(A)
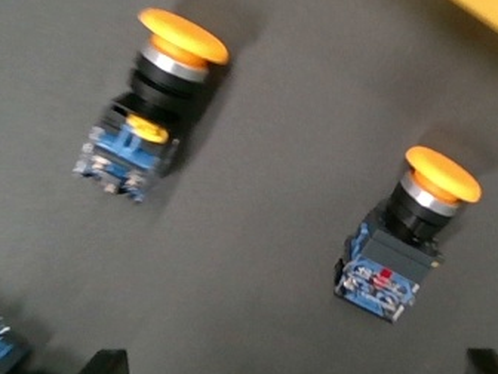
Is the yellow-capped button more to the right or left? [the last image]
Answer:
Right.
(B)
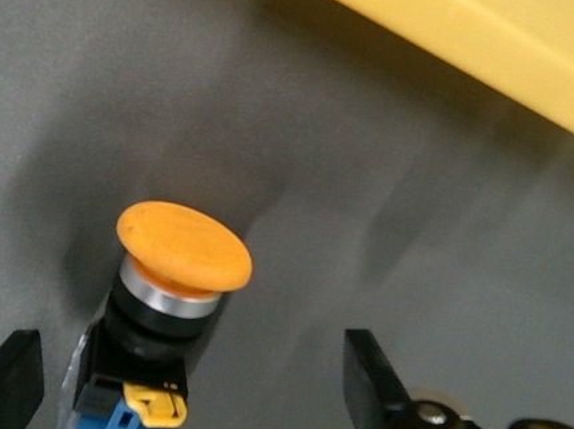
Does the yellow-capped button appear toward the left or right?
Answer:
Left.
